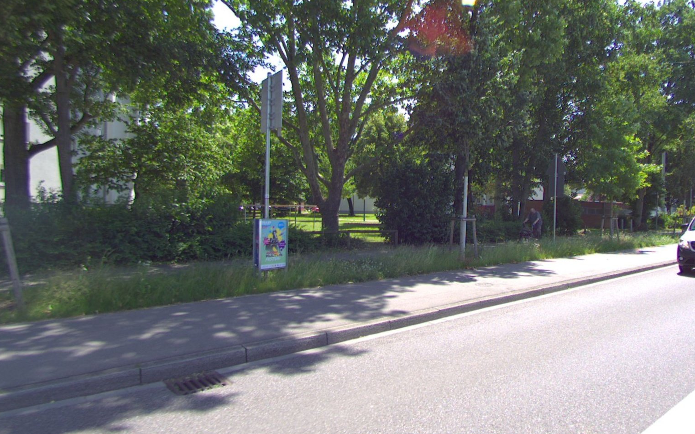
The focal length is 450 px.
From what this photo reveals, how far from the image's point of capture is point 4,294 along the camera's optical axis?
683 centimetres

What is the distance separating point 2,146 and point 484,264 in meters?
22.7

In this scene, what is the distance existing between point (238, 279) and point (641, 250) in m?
15.3

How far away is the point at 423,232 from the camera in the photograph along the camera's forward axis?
16890mm

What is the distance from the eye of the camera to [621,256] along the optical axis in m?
13.8

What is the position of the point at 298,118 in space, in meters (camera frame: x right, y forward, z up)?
(-1.75, 16.47, 3.44)

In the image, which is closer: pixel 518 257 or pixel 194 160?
pixel 518 257

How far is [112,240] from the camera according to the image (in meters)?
10.4

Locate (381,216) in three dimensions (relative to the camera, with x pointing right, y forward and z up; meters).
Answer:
(1.41, 18.41, 0.00)

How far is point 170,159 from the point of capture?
27.4 metres

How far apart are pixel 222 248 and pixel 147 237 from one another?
1.77m

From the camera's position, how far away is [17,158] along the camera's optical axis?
22178mm

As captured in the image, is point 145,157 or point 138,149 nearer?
point 138,149

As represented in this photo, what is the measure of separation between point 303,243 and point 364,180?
1057 inches

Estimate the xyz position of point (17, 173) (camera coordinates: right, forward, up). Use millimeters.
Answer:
(-15596, 22239, 2016)

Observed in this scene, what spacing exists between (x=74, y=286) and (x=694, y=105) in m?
38.4

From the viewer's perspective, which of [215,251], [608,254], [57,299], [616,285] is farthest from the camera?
[608,254]

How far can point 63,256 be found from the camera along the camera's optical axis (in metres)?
9.76

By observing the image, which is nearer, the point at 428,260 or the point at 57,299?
the point at 57,299

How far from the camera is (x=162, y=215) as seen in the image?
11.3 metres

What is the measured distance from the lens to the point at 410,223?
54.2ft

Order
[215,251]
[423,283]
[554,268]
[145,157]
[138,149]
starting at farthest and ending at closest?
[145,157], [138,149], [215,251], [554,268], [423,283]

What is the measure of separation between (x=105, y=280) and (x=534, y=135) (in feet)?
69.6
